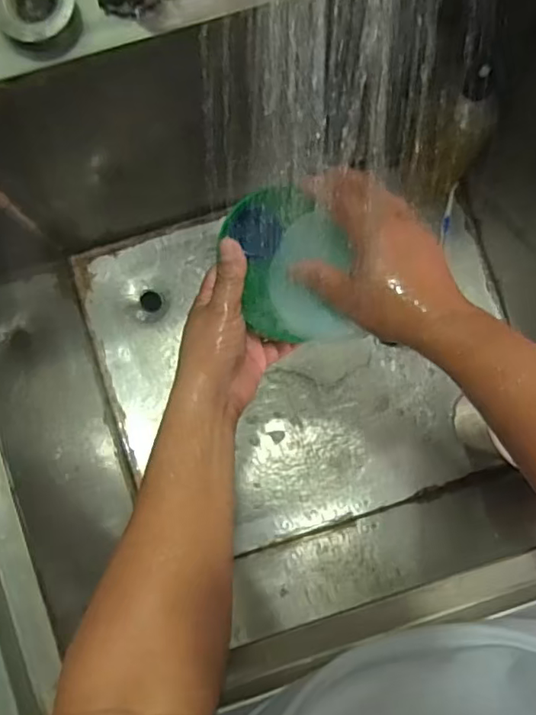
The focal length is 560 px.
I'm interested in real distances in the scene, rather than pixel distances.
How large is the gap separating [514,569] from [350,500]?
1.285 ft

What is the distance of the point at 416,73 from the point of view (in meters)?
0.61

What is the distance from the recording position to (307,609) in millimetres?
793

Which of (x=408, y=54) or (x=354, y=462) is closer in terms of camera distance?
(x=408, y=54)

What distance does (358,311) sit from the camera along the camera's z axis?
0.41 metres

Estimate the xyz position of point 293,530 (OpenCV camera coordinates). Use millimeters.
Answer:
(39, 259, 810)

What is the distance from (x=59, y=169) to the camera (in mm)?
845

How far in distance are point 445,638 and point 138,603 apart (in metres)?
0.20

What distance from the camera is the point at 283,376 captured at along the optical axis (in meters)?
0.84

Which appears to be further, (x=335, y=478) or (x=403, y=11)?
(x=335, y=478)

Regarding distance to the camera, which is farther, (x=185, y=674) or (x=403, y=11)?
(x=403, y=11)

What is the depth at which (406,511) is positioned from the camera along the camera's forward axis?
0.82 m

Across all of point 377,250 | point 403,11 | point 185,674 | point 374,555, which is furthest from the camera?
point 374,555

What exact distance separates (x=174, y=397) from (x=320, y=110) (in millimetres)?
366

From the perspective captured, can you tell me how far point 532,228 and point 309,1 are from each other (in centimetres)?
49.7

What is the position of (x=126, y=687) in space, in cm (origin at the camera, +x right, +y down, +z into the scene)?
(-8.0, 18.8, 30.4)

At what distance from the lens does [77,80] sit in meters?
0.83

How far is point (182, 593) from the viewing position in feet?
1.11

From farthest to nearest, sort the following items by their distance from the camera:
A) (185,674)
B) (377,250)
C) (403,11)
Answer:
(403,11) > (377,250) > (185,674)

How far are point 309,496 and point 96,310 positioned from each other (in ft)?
1.40

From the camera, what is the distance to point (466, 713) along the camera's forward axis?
27.9 centimetres

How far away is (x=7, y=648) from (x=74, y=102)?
72.7 cm

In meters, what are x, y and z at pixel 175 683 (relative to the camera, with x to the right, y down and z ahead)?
(-0.054, 0.192, 0.315)
